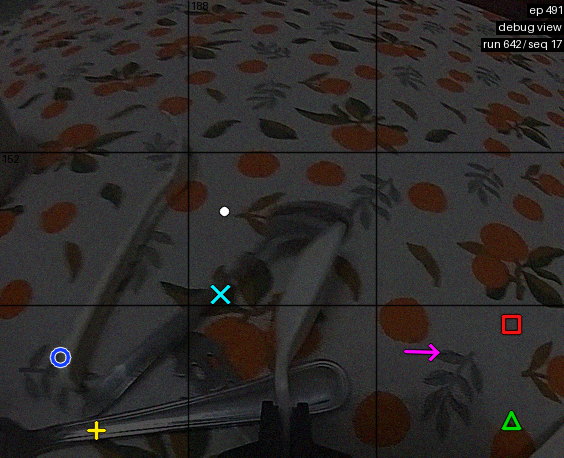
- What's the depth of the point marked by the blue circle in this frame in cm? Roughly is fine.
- about 15 cm
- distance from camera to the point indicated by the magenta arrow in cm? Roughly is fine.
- about 15 cm
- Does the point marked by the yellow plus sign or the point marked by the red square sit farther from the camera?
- the point marked by the red square
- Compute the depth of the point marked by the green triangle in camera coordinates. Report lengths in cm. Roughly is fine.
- about 13 cm
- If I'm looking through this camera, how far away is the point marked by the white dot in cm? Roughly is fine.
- about 20 cm
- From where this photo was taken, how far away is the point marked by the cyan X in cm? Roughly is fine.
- about 17 cm
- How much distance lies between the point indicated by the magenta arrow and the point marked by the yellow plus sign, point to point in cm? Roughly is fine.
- about 13 cm
